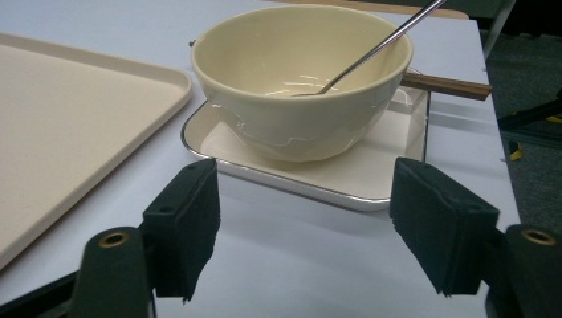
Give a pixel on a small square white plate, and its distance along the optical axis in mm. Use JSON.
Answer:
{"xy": [370, 179], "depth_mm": 177}

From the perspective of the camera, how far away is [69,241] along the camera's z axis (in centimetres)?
15.6

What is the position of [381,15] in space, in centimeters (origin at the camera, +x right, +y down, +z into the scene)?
(13.0, -18.6, 37.1)

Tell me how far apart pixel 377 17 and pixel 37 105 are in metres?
0.280

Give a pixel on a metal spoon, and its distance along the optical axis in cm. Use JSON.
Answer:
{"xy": [370, 56], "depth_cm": 17.2}

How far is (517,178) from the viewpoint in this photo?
3.353 ft

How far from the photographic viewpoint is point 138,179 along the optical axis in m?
0.186

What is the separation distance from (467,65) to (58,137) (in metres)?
0.357

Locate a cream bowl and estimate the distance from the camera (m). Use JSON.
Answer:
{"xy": [301, 80], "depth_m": 0.222}

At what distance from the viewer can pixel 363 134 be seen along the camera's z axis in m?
0.166

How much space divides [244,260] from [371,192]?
82 millimetres

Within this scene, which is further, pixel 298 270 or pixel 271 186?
pixel 271 186

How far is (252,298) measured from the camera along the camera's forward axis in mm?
134

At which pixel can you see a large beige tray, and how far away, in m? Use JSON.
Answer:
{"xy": [60, 125], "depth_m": 0.224}

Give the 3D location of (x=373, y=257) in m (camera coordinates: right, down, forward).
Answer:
(0.047, 0.050, 0.146)

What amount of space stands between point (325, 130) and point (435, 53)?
0.745 feet

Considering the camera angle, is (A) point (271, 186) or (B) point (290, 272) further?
(A) point (271, 186)

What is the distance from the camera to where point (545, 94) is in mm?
1363

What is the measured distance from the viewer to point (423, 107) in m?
0.203

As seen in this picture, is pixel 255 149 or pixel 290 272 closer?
pixel 290 272

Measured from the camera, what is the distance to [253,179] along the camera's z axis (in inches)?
6.69
